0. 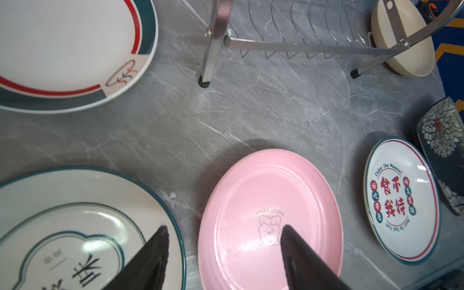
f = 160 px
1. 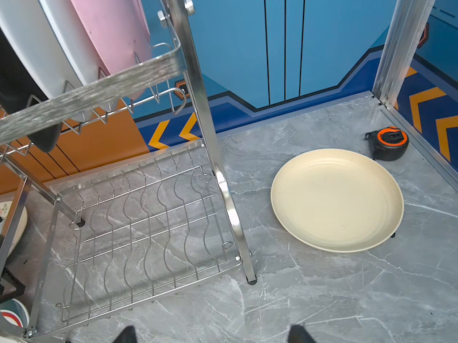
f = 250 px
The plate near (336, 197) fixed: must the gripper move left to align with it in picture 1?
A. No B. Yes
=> A
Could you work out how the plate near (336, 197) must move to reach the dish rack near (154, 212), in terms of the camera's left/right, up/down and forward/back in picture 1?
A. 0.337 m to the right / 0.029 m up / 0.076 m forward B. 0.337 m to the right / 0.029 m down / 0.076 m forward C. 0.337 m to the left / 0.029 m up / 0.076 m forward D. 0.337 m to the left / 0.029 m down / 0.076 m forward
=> D
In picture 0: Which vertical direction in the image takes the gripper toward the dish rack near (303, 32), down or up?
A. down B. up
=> B
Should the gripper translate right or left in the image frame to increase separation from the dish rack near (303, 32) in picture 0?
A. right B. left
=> B
